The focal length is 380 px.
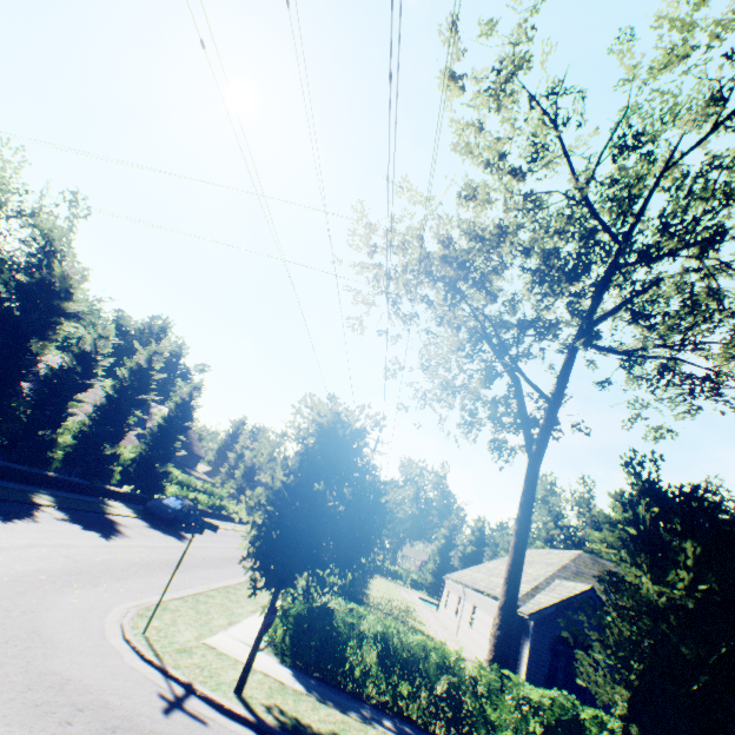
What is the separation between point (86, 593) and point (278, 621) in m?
4.83

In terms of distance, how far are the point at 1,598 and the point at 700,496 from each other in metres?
14.4

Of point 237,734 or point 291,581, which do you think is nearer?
point 237,734

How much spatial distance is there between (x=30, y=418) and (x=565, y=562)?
101ft

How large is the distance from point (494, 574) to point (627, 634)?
22.8 meters

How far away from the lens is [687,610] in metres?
6.99

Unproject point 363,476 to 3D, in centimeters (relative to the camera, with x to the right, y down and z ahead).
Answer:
(-12, 290, 995)

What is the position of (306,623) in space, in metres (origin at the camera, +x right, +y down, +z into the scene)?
(-1.72, 7.26, 10.56)

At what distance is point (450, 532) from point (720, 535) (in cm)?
5961

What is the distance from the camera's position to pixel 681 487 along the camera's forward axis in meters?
8.24

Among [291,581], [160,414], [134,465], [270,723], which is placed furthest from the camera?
[160,414]

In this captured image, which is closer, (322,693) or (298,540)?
(298,540)

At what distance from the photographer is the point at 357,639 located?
33.9ft

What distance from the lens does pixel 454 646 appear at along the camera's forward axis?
2256cm

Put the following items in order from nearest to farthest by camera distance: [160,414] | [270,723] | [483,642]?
[270,723] < [483,642] < [160,414]

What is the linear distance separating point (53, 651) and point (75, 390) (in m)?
18.7

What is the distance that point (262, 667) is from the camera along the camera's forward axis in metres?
8.77

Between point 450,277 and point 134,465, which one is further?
point 134,465

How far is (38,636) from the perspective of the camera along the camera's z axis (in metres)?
6.54

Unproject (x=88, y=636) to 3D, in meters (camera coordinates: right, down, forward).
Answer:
(-5.42, 5.24, 7.21)

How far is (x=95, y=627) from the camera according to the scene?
7.67 m

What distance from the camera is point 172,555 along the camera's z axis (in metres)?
16.6

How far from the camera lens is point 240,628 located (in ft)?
35.2
